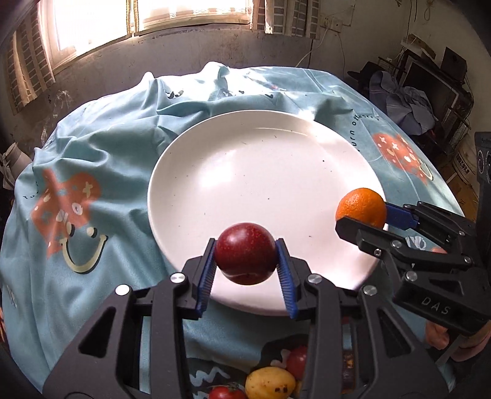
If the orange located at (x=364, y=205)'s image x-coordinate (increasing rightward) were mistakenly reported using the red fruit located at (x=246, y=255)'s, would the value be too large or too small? Too small.
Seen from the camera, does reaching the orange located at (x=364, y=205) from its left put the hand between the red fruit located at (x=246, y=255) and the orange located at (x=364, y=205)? Yes.
